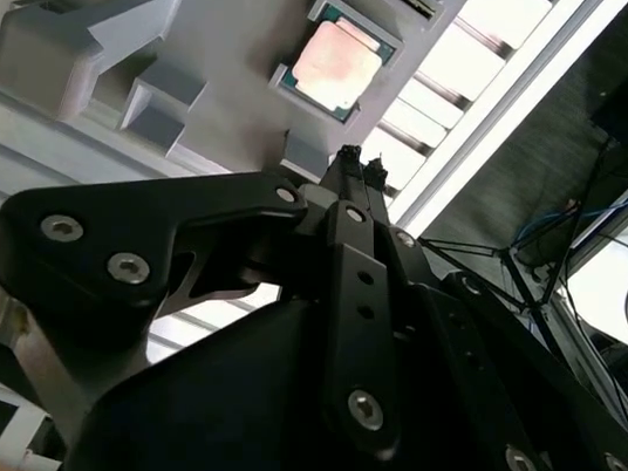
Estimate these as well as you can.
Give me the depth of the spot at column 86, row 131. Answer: 0.320 meters
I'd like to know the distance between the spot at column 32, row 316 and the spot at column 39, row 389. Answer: 0.011 meters
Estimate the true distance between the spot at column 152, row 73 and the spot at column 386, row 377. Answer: 0.250 meters
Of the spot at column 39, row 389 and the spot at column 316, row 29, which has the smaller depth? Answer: The spot at column 39, row 389
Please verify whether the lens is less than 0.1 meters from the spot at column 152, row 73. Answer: No
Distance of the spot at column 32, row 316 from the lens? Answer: 0.071 meters
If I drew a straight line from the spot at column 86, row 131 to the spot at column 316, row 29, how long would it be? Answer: 0.177 meters
